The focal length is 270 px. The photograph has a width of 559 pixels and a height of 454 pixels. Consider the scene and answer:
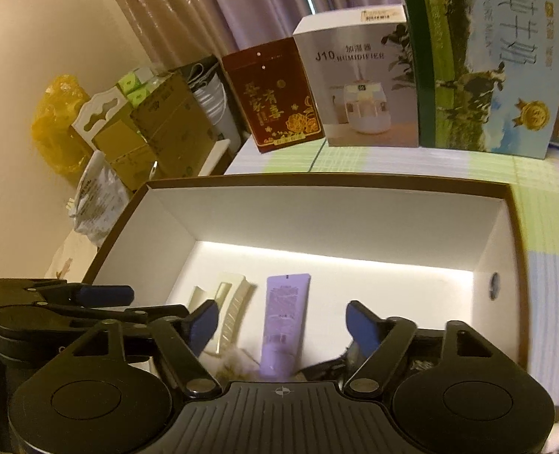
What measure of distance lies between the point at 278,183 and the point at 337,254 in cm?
10.2

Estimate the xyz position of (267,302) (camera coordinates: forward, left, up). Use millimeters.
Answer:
(261, 12, -72)

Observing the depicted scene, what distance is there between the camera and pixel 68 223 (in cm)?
118.8

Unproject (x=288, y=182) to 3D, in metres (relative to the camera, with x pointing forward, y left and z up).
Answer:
(0.208, -0.007, 0.033)

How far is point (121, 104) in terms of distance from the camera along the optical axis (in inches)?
41.75

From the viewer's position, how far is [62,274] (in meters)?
0.985

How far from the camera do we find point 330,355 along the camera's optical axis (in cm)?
22.0

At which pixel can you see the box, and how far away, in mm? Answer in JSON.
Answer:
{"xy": [319, 180], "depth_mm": 196}

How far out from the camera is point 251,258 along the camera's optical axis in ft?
1.025

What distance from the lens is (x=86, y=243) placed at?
1.047 metres

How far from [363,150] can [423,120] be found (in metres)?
0.097

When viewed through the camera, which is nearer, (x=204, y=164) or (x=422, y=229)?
(x=422, y=229)

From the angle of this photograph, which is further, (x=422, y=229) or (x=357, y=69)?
(x=357, y=69)

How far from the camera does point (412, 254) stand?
8.90 inches

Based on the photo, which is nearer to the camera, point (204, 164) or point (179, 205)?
point (179, 205)

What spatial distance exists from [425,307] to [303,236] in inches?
5.18

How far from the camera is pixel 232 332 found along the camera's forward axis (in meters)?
0.259

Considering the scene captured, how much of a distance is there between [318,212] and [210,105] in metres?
1.169
